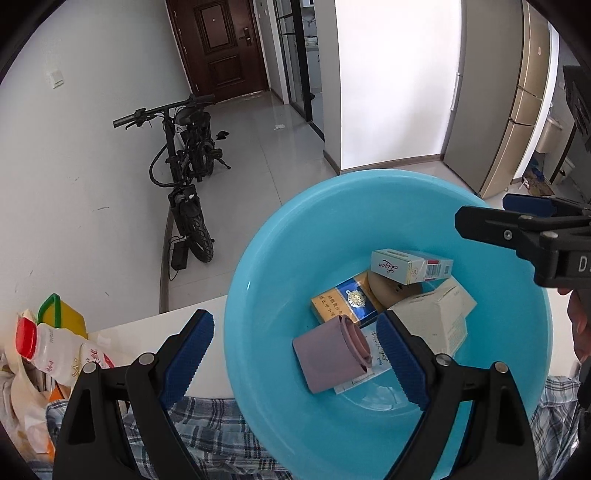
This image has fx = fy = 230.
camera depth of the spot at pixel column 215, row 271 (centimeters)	118.5
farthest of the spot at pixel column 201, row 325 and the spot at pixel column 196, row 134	spot at pixel column 196, row 134
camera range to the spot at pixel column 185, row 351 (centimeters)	7.7
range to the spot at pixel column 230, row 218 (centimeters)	140.5
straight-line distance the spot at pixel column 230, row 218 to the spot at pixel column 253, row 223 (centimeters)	17.8
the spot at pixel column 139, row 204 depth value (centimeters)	107.0
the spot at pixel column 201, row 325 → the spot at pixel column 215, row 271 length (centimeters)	116.0
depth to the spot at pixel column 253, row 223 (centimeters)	135.4
